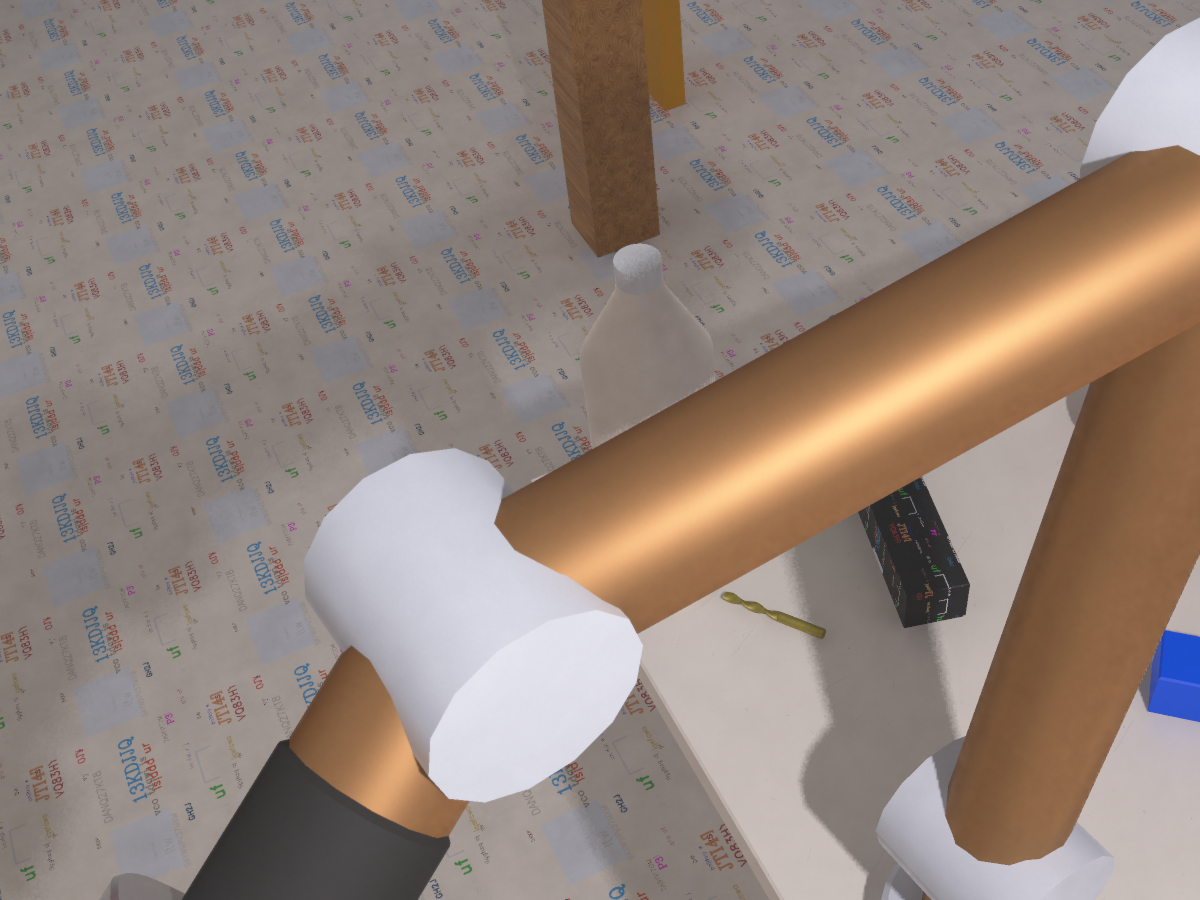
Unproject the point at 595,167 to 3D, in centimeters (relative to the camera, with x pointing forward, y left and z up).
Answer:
(239.4, 0.7, 45.8)

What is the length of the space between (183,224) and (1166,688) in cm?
213.9

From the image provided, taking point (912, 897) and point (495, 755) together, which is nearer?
point (495, 755)

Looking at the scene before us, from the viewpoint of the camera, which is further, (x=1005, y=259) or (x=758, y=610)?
(x=758, y=610)

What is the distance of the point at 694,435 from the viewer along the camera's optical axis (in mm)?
518

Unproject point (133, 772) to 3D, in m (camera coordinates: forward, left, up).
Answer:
(1.910, 0.604, -0.417)

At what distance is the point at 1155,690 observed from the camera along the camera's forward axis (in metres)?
0.99

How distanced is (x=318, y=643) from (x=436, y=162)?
109.4cm

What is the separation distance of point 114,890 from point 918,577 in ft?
2.23

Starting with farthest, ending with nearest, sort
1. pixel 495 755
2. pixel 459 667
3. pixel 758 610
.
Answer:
pixel 758 610 > pixel 495 755 > pixel 459 667

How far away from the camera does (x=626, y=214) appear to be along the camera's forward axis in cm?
248.8

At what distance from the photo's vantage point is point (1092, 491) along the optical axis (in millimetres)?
626

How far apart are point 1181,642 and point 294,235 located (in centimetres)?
197.0

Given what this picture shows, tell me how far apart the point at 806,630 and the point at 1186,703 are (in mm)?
261

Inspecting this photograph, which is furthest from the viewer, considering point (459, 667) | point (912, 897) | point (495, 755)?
point (912, 897)

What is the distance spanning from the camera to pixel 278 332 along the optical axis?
2.47 meters

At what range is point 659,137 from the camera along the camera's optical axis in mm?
2752

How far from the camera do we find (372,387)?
2.36m

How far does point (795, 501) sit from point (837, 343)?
0.191 feet

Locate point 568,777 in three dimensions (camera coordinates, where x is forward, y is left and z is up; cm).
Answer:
(184.6, 3.9, -41.0)

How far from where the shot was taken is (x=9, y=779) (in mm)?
1920

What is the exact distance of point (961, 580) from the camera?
3.465 feet
